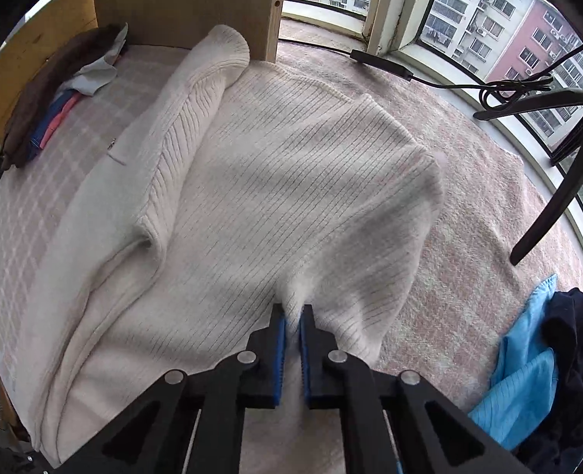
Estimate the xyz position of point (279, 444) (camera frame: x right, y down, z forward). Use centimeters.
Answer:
(-0.8, 12.7, 10.5)

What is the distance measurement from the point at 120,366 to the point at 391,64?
347 mm

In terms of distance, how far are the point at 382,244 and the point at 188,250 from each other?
0.401ft

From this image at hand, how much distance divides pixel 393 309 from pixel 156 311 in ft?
0.50

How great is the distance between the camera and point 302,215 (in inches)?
6.04

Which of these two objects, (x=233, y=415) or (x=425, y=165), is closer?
(x=233, y=415)

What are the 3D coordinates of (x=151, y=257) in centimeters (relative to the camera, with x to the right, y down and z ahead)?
(-8.7, 1.1, 12.9)

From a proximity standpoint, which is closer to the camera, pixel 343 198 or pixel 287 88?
pixel 343 198

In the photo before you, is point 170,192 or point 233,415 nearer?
point 233,415

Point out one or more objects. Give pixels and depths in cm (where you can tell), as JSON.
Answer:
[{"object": "black tripod leg", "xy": [554, 208]}, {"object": "cable", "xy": [388, 65]}, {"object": "sweater", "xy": [292, 192], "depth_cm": 15.8}]

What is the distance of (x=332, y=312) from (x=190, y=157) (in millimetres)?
136

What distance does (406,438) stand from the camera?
0.04m

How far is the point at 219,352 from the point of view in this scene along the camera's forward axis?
0.13 metres

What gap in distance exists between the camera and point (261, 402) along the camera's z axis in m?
0.06

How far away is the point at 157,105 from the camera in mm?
141

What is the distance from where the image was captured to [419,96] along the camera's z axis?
19.2cm

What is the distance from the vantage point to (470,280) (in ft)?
0.46

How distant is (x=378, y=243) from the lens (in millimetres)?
133
